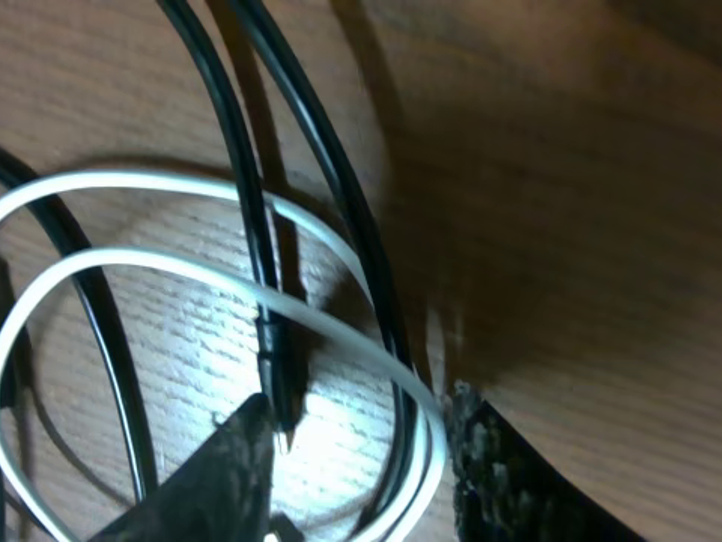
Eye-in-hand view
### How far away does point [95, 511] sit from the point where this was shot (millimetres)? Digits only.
130

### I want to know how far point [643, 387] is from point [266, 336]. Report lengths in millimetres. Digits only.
80

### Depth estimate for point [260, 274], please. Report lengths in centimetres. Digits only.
10.2

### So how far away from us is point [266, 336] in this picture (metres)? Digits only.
0.105

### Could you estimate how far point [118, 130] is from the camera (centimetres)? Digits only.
10.2

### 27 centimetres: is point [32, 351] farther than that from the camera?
no

